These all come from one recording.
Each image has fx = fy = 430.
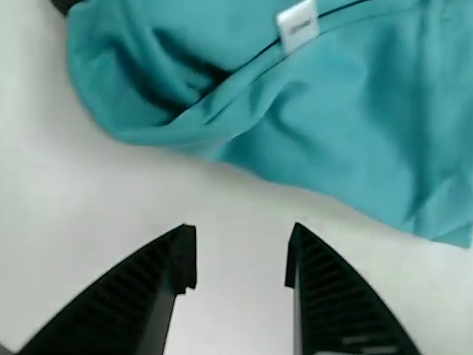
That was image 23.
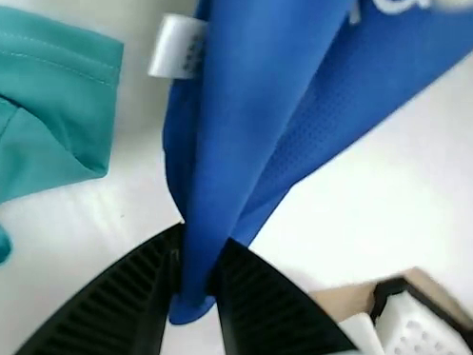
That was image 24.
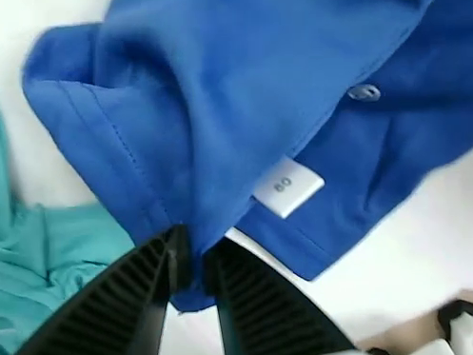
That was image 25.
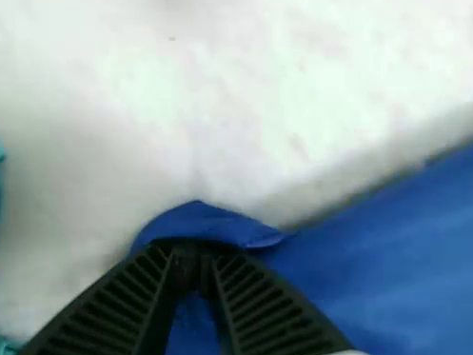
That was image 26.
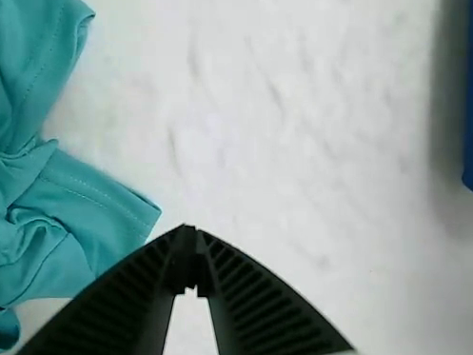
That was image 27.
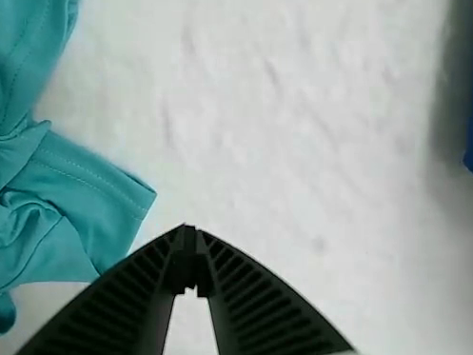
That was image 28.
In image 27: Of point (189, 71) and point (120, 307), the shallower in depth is point (120, 307).
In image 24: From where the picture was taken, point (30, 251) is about eight inches away.
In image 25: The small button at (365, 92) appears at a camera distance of eight inches.
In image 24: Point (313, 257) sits eight inches from the camera.
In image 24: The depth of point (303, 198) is eight inches.
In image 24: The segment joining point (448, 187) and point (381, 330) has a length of three inches.
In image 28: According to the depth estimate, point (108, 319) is four inches from the camera.
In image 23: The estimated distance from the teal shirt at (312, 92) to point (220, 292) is four inches.
